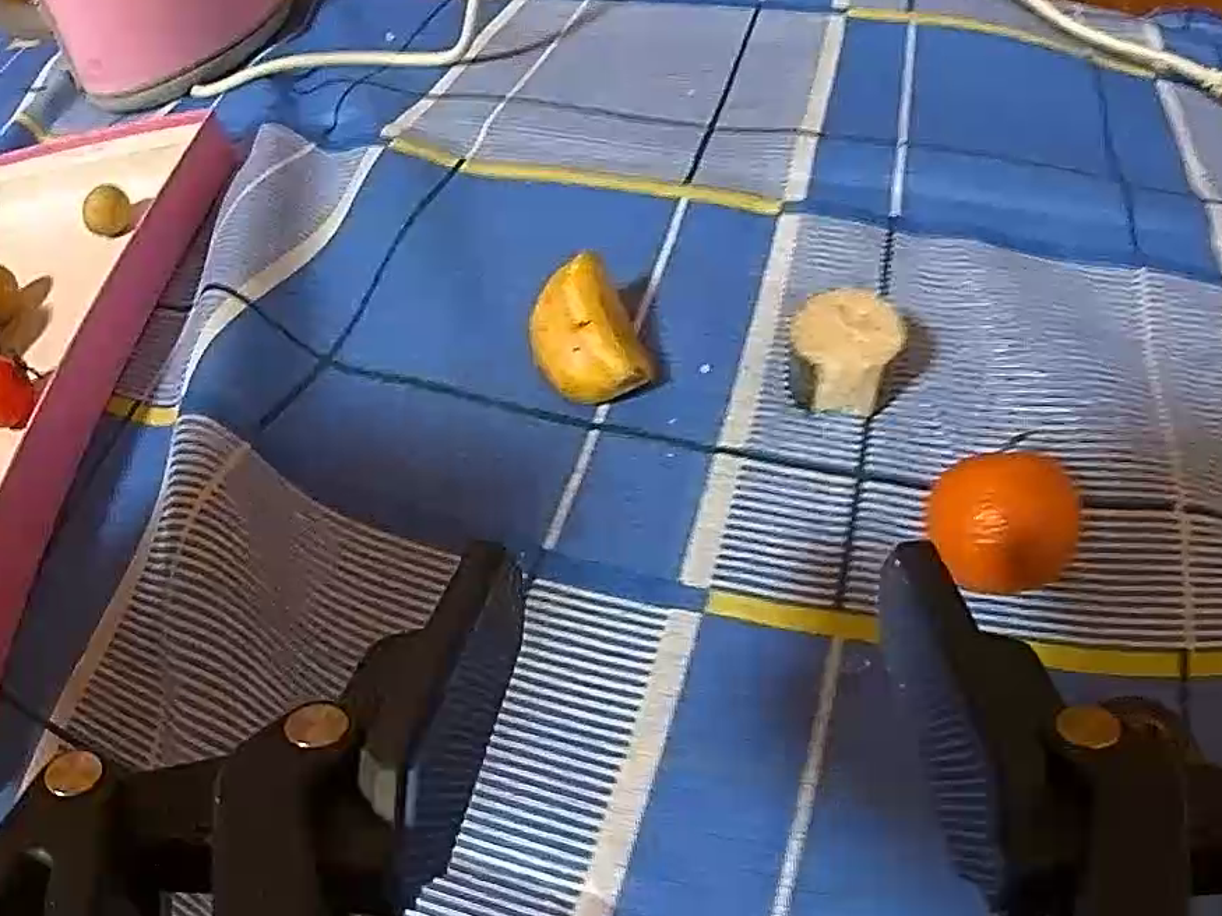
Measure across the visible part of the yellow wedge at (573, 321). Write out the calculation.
Actual span ~ 4.3 cm
Opposite edges: (550, 275), (615, 401)
Span in pixels = sqrt((615 - 550)**2 + (401 - 275)**2) = 142 px
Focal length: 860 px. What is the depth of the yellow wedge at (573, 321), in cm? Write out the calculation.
Depth = focal length * actual span / span in pixels = 860 * 4.3 / 142 = 26.0 cm
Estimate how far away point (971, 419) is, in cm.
24.3
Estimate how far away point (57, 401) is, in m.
0.217
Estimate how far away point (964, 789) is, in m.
0.076
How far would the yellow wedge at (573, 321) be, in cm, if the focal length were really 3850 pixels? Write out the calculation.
Depth = focal length * actual span / span in pixels = 3850 * 4.3 / 142 = 116.6 cm
